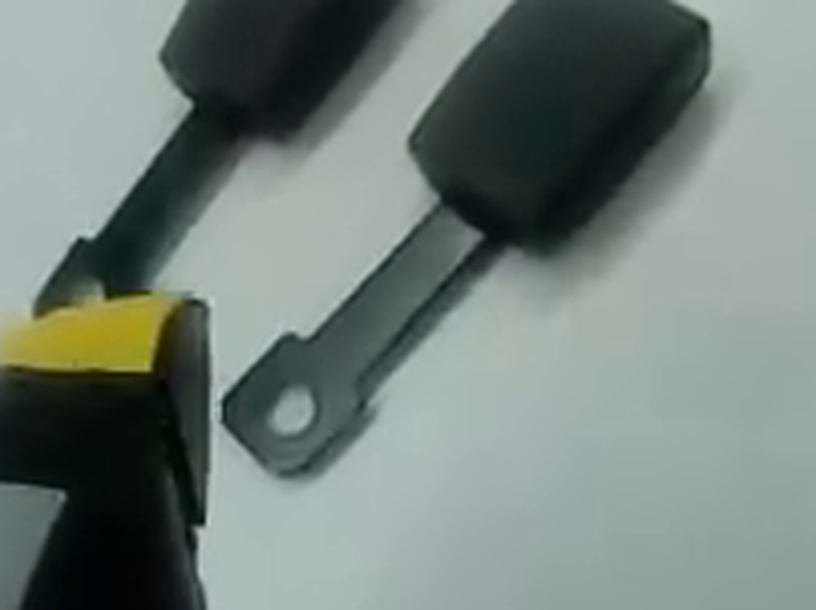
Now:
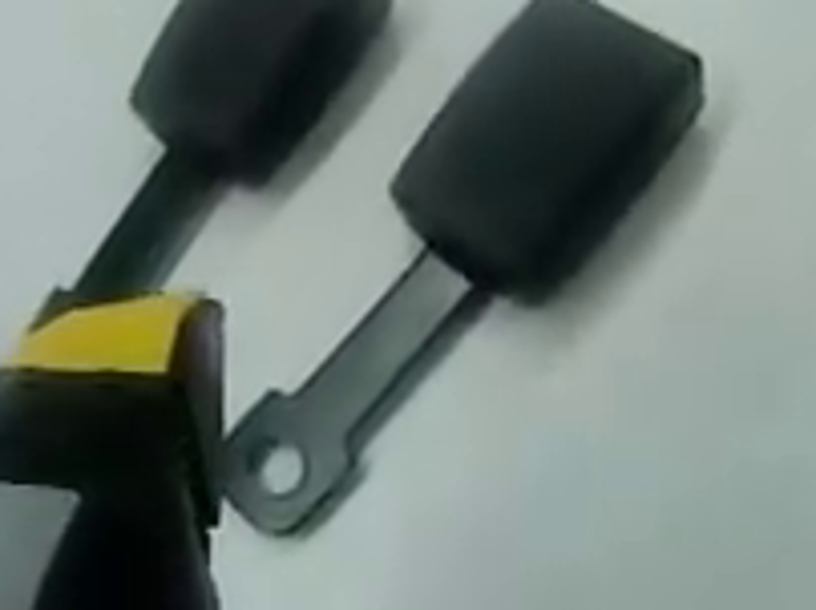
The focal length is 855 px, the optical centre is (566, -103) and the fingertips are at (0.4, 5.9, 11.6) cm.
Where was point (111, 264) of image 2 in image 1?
[138, 211]
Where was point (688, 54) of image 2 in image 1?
[697, 18]
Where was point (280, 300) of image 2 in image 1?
[299, 249]
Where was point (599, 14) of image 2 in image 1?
out of view
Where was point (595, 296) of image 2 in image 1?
[604, 249]
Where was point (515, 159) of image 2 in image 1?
[528, 118]
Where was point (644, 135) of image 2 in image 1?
[653, 96]
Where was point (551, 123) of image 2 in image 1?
[564, 83]
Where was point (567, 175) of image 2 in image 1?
[578, 133]
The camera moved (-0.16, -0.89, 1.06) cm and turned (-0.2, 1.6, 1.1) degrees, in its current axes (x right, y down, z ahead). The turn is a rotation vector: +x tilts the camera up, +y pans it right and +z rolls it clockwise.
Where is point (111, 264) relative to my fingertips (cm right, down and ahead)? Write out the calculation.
Match in image 1: (138, 211)
Lens distortion: too large to triangulate
Depth: about 19.4 cm
Right of the camera: about -12.4 cm
Down from the camera: about 10.0 cm
Offset = (right, down, depth) - fingertips = (-12.4, 10.0, 19.4) - (0.4, 5.9, 11.6) = (-12.8, 4.1, 7.8) cm
If I closed now, would that point be between the fingertips? no
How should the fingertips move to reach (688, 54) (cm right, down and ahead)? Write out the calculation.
Match in image 1: (697, 18)
Lens distortion: small
Without the rotation = (697, 18) rotated by (0.2, -1.6, -1.1) degrees = (675, 12)
Parallax in y = 12 - 54 = -42 px
Pixels from centre = 12 - (-103) = 115 px
Depth = (focal length * move down - pixels from centre * move ahead) / parallax = (855 * (-0.89) - 115 * 1.06) / (-42) = (-760.95 - 121.9) / (-42) = -882.85 / (-42) = 21.0 cm
Right of the camera = (x - centre x) * depth / focal length = (688 - 566) * 21.0 / 855 = 3.0 cm
Down from the camera = (y - centre y) * depth / focal length = (54 - (-103)) * 21.0 / 855 = 3.9 cm
Offset = (right, down, depth) - fingertips = (3.0, 3.9, 21.0) - (0.4, 5.9, 11.6) = (2.6, -2.0, 9.4) cm
If I closed now, would that point be between the fingertips? no
